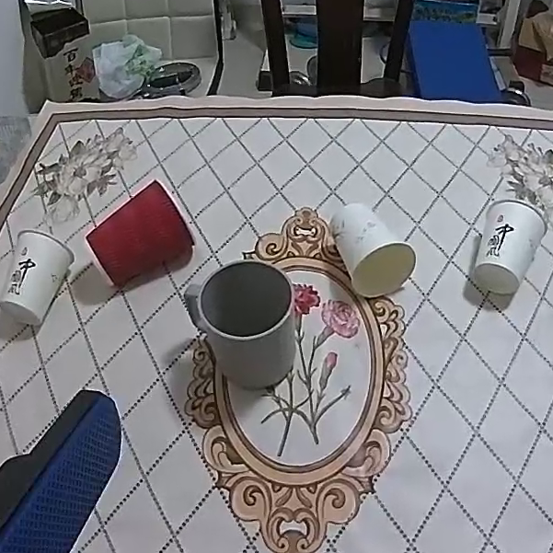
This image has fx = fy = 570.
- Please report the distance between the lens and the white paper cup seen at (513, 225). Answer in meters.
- Maybe 0.611 meters.
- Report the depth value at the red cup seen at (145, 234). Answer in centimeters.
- That's 57.9 centimeters.
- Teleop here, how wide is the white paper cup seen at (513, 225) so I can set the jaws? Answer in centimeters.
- 6.1 centimeters
